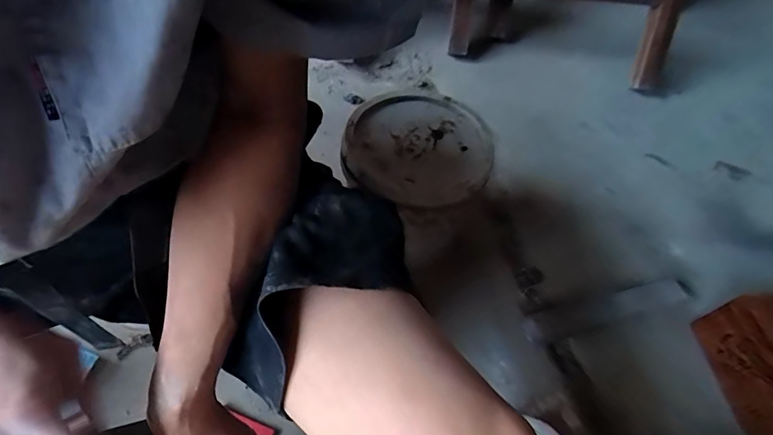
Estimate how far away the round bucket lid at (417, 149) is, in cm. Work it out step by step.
Endpoints: (340, 148), (495, 148)
True size ≈ 19.6 cm
Size in pixels = 495 − 340 = 155 px
Focal length ≈ 460 px
Depth = focal length × true size / size in pixels = 460 × 19.6 / 155 = 58.2 cm
